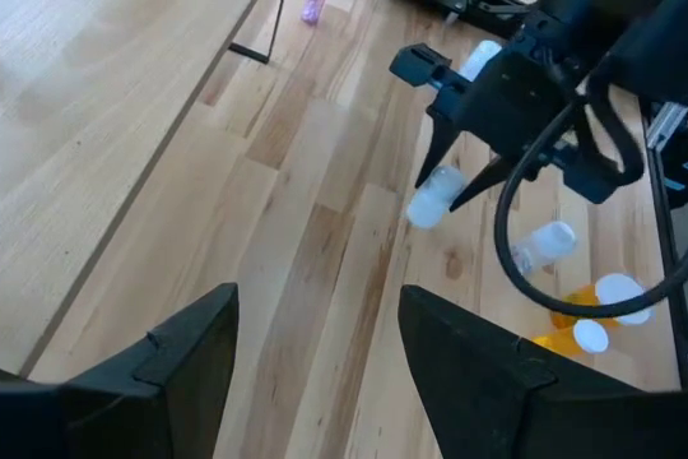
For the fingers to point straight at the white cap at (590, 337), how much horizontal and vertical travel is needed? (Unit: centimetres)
23.8 cm to the right, then 14.1 cm down
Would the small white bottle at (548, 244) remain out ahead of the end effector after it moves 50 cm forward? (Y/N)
N
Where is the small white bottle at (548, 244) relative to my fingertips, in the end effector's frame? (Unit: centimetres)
23.3 cm to the right, then 8.6 cm down, then 26.3 cm forward
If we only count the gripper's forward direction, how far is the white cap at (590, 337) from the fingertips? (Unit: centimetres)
19.3 cm
